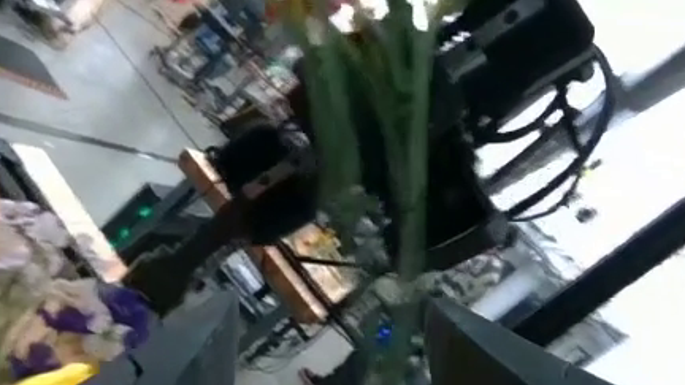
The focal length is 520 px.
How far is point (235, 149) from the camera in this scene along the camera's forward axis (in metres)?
0.28

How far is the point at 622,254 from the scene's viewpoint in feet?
1.90

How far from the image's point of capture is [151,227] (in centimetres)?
184.2

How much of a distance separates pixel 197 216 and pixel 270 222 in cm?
170.9

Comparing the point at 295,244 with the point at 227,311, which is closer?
the point at 227,311

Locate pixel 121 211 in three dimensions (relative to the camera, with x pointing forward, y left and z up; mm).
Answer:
(2328, 1044, -89)

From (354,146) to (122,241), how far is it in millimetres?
1895

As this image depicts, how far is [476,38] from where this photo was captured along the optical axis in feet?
0.81

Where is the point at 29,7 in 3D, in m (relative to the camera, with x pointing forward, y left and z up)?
(3.734, 2.357, 1.397)

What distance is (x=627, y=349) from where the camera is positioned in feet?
14.80

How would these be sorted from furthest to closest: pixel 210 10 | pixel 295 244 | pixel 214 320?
pixel 210 10, pixel 295 244, pixel 214 320

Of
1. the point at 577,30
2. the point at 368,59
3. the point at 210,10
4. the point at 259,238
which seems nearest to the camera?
the point at 368,59

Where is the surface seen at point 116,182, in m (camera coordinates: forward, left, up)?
(3.139, 1.434, 0.061)

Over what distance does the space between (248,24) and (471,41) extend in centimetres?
513.7

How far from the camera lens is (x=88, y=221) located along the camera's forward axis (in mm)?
894

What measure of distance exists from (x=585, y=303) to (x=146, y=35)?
17.310ft

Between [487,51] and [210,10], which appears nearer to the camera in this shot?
[487,51]

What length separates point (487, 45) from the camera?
0.25 meters

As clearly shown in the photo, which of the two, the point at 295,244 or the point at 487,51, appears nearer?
the point at 487,51

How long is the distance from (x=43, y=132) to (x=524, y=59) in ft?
10.44

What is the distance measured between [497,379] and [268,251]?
64.80 inches

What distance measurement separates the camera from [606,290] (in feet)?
1.89

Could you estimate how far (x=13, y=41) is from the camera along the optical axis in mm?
3328
